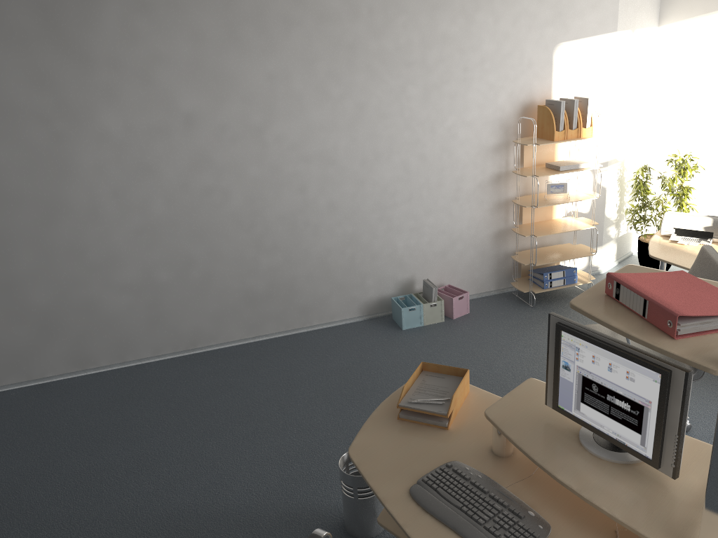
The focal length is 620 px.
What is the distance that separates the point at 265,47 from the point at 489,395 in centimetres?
295

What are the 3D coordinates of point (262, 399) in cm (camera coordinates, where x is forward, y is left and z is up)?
(423, 66, -89)

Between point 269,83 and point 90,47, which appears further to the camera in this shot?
point 269,83

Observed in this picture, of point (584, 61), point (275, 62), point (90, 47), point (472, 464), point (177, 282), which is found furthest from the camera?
point (584, 61)

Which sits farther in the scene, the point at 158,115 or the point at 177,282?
the point at 177,282

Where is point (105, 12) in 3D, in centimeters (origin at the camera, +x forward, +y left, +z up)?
(404, 165, 167)

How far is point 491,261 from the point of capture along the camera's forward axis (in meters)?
5.50

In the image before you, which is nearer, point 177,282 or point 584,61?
point 177,282

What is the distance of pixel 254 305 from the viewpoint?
196 inches

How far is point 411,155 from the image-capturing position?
16.3ft

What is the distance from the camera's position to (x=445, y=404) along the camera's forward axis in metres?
2.59

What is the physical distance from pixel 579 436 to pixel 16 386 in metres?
4.13

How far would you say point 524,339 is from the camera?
4757 mm

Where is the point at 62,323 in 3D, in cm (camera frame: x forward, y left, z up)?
(460, 219, -40)

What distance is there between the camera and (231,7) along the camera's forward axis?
4.25 meters

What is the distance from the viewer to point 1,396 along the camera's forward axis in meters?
4.53

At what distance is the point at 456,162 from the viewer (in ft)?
16.7

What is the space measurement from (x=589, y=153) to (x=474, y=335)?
196cm

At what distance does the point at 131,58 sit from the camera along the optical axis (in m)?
4.17

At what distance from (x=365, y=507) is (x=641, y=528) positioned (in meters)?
1.44

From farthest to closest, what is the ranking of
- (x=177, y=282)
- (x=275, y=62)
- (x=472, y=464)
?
1. (x=177, y=282)
2. (x=275, y=62)
3. (x=472, y=464)

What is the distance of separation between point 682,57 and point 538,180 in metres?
1.76

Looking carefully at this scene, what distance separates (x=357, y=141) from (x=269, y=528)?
2.88 meters
